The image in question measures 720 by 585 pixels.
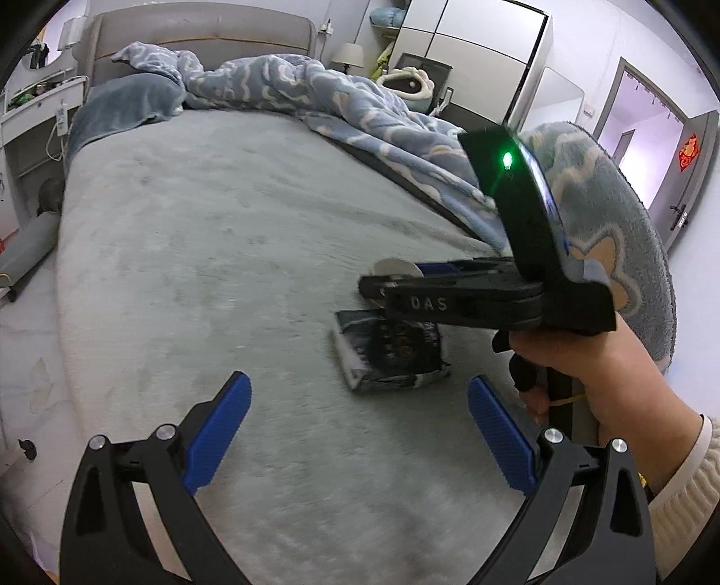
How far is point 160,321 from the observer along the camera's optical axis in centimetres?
15.6

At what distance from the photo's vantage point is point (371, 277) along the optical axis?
0.679 feet

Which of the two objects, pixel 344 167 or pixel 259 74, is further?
pixel 259 74

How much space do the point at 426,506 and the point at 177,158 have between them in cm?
52.2

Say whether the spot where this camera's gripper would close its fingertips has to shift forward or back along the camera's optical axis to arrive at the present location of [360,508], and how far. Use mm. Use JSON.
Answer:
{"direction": "back", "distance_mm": 20}

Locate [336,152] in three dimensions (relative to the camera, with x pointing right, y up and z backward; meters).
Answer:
(-0.041, 0.285, -0.490)

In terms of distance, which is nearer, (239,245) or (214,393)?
(214,393)

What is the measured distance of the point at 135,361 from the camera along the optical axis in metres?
0.132

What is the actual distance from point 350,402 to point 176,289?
151 mm

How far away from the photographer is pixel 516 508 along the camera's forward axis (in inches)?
4.57

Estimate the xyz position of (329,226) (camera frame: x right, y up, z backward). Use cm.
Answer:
(-3.0, 7.6, -28.3)

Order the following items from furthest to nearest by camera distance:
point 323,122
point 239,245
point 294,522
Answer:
point 323,122, point 239,245, point 294,522

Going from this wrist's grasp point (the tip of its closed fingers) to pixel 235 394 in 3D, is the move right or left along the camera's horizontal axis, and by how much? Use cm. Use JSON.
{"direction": "left", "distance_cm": 4.7}

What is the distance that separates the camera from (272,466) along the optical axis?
0.117 meters

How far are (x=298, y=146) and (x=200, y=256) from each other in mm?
370

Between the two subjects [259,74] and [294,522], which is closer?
[294,522]

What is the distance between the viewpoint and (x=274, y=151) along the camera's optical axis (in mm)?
424

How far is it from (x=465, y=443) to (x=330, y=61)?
2532mm

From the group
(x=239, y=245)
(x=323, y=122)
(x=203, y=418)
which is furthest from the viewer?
(x=323, y=122)

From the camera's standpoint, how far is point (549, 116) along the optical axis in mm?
1466

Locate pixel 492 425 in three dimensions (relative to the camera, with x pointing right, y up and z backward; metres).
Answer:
(0.050, -0.047, -0.086)

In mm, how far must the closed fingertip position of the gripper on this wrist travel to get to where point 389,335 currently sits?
51

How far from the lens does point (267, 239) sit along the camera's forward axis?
0.242 metres

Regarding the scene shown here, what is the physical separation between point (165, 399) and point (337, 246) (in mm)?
197

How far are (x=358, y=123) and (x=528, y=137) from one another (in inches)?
13.49

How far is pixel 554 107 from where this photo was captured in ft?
4.607

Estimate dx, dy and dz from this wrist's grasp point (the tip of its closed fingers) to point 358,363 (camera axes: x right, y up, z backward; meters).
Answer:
(0.001, -0.003, -0.027)
